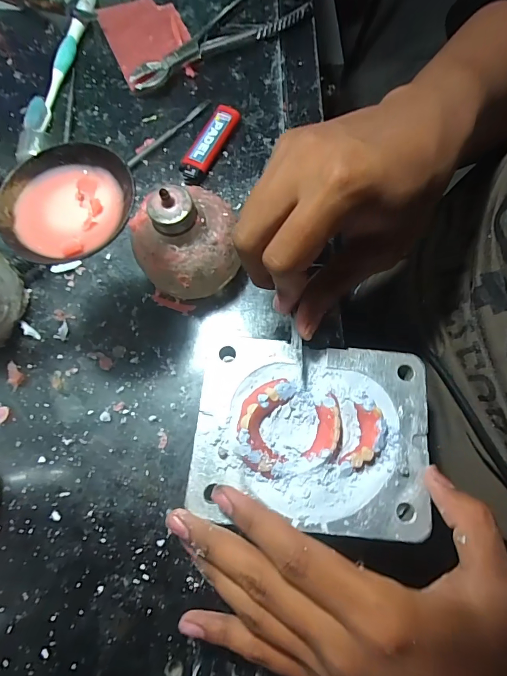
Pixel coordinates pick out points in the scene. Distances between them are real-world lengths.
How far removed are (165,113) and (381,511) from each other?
14.54 inches

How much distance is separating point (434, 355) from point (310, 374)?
4.25 inches

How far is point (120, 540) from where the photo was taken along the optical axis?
245 mm

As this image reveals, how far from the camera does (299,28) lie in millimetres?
364

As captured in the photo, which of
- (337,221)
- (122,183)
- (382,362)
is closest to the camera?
(337,221)

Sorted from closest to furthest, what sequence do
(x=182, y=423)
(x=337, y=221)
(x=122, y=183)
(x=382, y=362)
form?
(x=337, y=221) → (x=122, y=183) → (x=382, y=362) → (x=182, y=423)

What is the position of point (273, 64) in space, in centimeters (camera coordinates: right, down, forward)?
(1.9, -26.0, 35.6)

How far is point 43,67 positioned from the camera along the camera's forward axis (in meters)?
0.36

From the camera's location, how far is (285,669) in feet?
0.62

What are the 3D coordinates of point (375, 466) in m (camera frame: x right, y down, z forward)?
(0.073, 0.077, 0.223)

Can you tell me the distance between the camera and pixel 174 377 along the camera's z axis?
27.5 centimetres

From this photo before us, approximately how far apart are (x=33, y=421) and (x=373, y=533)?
236mm

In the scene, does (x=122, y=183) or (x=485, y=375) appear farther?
(x=485, y=375)

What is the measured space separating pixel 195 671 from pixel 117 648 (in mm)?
49

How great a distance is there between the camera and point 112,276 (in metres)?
0.30

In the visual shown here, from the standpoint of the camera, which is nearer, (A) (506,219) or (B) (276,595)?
(B) (276,595)

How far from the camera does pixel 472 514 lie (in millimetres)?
191

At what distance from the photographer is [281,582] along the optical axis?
0.18 metres

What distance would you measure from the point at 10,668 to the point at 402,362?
0.990 ft

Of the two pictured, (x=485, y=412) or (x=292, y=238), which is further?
(x=485, y=412)

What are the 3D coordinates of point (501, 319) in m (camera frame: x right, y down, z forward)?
(0.171, -0.013, 0.254)

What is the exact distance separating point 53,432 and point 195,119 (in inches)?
11.38

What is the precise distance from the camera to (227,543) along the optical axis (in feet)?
0.63
